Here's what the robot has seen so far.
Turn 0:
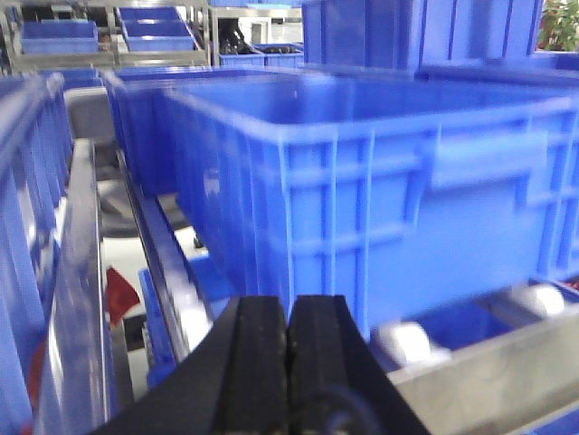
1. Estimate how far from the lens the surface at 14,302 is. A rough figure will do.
10 in.
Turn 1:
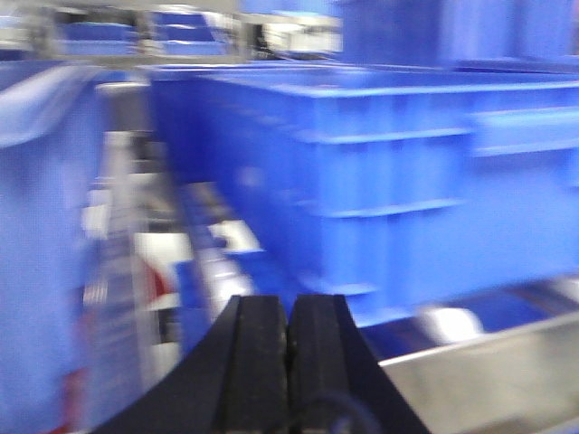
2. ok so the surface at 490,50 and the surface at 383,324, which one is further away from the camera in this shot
The surface at 490,50.
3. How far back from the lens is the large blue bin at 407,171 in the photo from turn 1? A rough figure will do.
11 in.
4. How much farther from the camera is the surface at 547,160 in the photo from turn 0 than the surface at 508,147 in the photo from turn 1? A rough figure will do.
2 in.
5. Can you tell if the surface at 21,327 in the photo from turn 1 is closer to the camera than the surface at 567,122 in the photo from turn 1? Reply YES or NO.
YES.
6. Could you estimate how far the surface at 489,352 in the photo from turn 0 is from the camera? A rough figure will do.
12 in.
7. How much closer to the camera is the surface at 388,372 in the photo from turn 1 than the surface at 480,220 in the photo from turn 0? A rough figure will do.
3 in.
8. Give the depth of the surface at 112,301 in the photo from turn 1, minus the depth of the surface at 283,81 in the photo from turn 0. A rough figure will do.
-14 in.
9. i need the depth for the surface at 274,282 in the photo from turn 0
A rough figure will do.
12 in.
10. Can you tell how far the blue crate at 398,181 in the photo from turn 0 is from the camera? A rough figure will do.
12 in.
